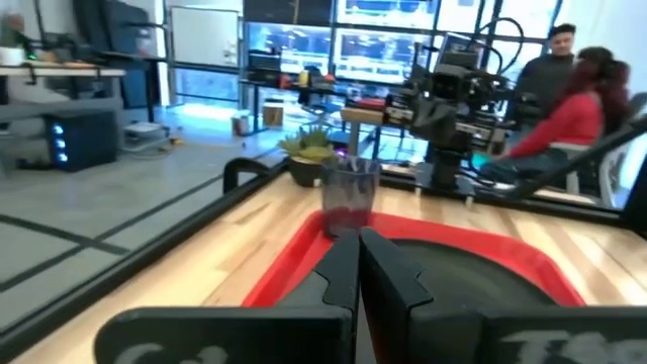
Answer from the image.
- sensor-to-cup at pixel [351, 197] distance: 17 inches
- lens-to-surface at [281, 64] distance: 153 inches
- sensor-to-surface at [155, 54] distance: 147 inches
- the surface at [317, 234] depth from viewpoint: 19 inches
